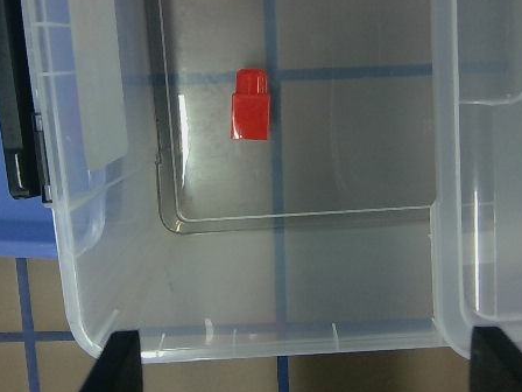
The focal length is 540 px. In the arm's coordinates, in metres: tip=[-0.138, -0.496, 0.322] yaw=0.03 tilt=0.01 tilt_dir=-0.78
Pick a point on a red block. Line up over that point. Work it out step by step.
Red block: pixel (251, 102)
Spot straight below the gripper: (275, 166)
Offset right in the picture ≈ -0.019 m
Offset up in the picture ≈ 0.060 m
Picture right, in the arm's axes = (cos(yaw), sin(yaw)) = (cos(0.03), sin(0.03)) = (1.000, 0.030)
Picture up, in the arm's axes = (-sin(yaw), cos(yaw)) = (-0.030, 1.000)
Move = offset right × picture right + offset up × picture up = -0.019 × (1.000, 0.030) + 0.060 × (-0.030, 1.000) = (-0.021, 0.059) m
Goal = tip + move = (-0.138, -0.496) + (-0.021, 0.059) = (-0.159, -0.437) m
Distance to move = √((-0.021)² + 0.059²) = 0.063 m
Already lined up (within 0.02 m)? 0.063 ≥ 0.02, so no
